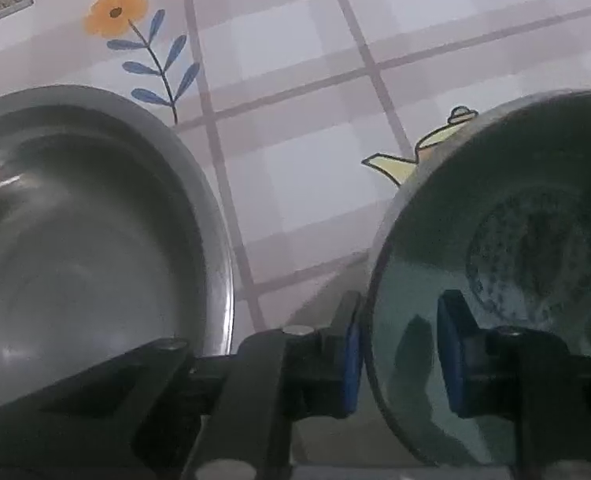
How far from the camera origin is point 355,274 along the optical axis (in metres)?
0.213

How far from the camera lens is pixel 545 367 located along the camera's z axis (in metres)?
0.090

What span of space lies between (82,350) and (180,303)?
4.6 centimetres

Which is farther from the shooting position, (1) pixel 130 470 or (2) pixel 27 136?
(2) pixel 27 136

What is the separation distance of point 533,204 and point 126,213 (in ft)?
0.473

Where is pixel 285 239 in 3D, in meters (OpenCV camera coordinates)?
(-0.004, 0.000, 0.222)

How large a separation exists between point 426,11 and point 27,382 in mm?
237

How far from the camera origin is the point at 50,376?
8.32 inches

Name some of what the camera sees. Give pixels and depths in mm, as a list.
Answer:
- table (474, 1): 252 mm
- green bowl (561, 284): 162 mm
- steel bowl (42, 276): 221 mm

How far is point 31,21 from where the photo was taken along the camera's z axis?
0.292 metres

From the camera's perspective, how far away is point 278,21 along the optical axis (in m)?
0.264

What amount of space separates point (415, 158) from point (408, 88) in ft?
0.113

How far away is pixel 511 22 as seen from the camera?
244 mm

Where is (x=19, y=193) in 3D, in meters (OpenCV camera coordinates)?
(-0.114, -0.016, 0.222)

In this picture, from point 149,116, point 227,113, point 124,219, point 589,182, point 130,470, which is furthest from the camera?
point 227,113

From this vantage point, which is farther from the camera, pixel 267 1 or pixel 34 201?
pixel 267 1

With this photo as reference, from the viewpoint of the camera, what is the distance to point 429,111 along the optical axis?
0.233m

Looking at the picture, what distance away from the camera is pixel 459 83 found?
0.237 meters
